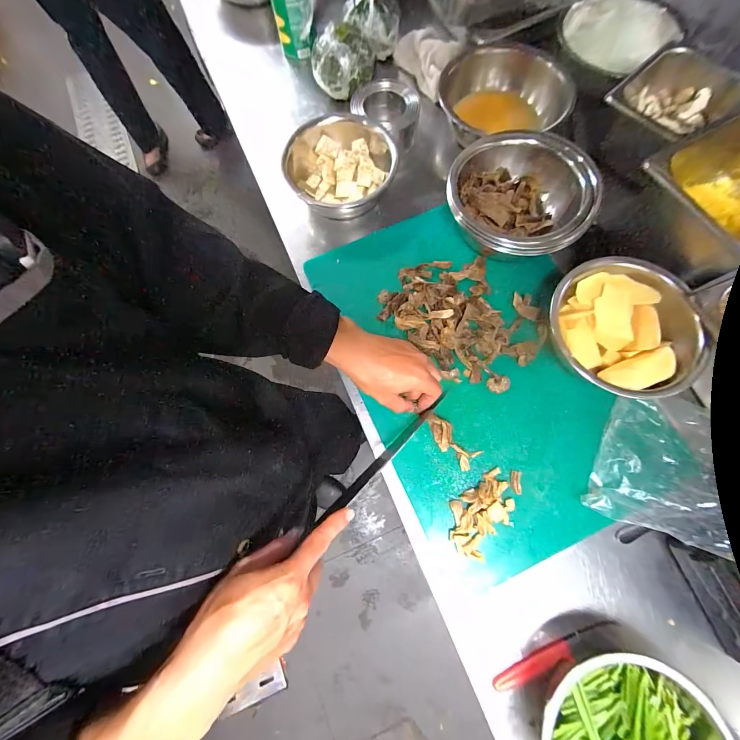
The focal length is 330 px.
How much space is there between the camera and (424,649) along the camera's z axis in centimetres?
107.6

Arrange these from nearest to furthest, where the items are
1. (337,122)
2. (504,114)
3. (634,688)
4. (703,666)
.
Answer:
(634,688)
(703,666)
(337,122)
(504,114)

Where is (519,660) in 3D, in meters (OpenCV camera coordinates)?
(0.171, 0.332, 0.375)

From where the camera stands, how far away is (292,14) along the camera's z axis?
0.583m

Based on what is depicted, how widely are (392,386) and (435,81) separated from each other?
594 millimetres

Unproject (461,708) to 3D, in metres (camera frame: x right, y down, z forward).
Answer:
(0.281, 1.037, 1.008)

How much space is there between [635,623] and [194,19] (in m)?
1.434

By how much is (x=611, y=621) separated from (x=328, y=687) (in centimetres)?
107.4

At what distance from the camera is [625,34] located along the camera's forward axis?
585 millimetres

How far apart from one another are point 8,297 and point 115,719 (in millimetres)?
273

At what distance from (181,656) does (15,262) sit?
0.274 metres

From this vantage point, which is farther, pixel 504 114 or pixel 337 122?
pixel 504 114

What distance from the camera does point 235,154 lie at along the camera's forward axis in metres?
1.683

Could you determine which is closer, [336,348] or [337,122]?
[336,348]

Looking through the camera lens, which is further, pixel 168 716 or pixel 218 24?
pixel 218 24

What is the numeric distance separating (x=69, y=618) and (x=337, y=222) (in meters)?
0.550

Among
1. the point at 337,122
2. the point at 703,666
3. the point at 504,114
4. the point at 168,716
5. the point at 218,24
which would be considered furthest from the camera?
the point at 218,24

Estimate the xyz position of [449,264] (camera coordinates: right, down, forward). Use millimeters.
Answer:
(120, -158, 490)

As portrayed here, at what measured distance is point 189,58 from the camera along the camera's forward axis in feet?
4.506

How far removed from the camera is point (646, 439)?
15.74 inches

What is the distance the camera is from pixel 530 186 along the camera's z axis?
1.628 ft

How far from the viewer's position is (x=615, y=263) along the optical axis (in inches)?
16.70

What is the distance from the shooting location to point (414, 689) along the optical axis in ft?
3.450
